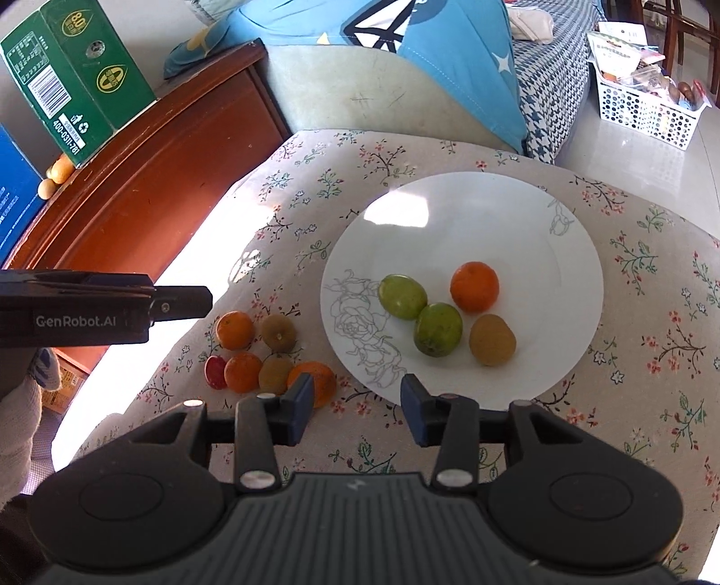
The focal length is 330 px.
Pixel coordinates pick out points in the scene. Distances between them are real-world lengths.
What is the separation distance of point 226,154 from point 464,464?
42.5 cm

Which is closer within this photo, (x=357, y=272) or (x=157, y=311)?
(x=157, y=311)

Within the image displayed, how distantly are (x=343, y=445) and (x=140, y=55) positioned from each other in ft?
2.582

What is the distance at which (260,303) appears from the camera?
0.278 meters

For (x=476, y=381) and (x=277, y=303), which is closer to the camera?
(x=476, y=381)

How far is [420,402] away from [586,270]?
16.6 cm

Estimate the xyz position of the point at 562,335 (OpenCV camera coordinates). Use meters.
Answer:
(0.122, 0.019, 0.171)

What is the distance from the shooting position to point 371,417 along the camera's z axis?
197 mm

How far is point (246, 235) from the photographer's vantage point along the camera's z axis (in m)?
0.336

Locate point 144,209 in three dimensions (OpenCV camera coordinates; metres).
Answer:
(-0.241, -0.108, 0.319)

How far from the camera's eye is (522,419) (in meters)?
0.073

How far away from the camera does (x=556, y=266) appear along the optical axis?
19.7 centimetres

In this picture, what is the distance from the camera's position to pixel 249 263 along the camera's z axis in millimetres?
313

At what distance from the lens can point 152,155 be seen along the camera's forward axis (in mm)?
296

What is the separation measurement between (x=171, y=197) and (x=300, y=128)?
20.1 centimetres

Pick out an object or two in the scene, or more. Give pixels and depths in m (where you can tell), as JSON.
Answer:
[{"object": "brown fruit", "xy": [491, 339], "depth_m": 0.173}, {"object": "white plate", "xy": [463, 226], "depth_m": 0.245}, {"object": "flowered cloth", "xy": [652, 316]}]

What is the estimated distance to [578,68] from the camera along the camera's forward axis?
511mm

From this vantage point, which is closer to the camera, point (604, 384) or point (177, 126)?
point (604, 384)
